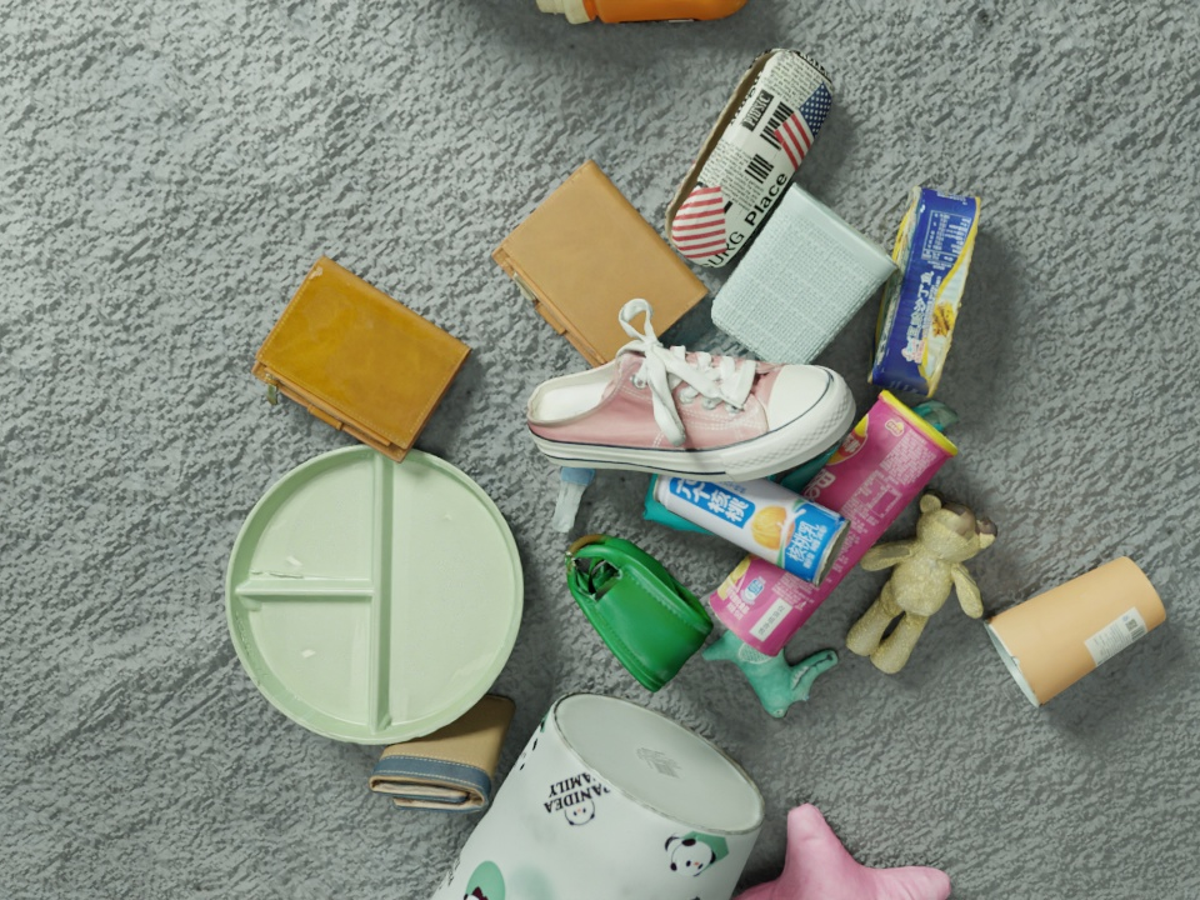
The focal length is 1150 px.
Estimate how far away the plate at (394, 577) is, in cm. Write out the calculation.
Edge pixels: (364, 445), (364, 745)
True size across the line of sight ≈ 23.3 cm
Apparent size = 745 − 445 = 300 px
Distance from the camera = focal length × true size / apparent size = 1150 × 23.3 / 300 = 89.3 cm
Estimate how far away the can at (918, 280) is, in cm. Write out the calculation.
Edge pixels: (946, 195), (900, 393)
True size across the line of sight ≈ 14.8 cm
Apparent size = √((946 − 900)² + (393 − 195)²) = 203 px
Distance from the camera = focal length × true size / apparent size = 1150 × 14.8 / 203 = 83.8 cm
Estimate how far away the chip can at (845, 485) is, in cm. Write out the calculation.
Edge pixels: (922, 418), (737, 636)
True size across the line of sight ≈ 21.6 cm
Apparent size = √((922 − 737)² + (636 − 418)²) = 286 px
Distance from the camera = focal length × true size / apparent size = 1150 × 21.6 / 286 = 86.9 cm
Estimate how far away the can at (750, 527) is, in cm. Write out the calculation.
Edge pixels: (658, 476), (830, 561)
True size across the line of sight ≈ 13.6 cm
Apparent size = √((830 − 658)² + (561 − 476)²) = 192 px
Distance from the camera = focal length × true size / apparent size = 1150 × 13.6 / 192 = 81.5 cm
